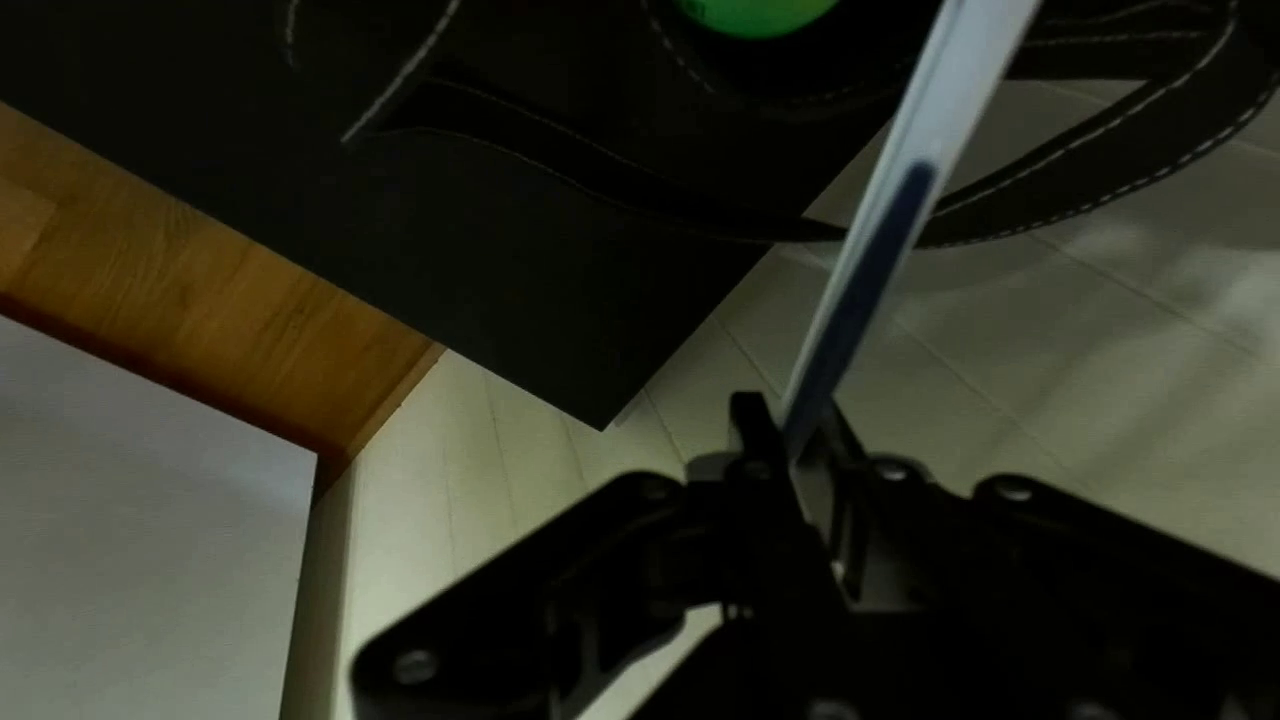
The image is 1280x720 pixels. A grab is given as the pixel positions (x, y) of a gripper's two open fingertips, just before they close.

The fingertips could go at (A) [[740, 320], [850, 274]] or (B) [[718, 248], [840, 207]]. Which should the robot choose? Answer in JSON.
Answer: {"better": "B", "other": "misses"}

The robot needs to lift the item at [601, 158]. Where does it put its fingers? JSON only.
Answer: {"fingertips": [[702, 256], [850, 201]]}

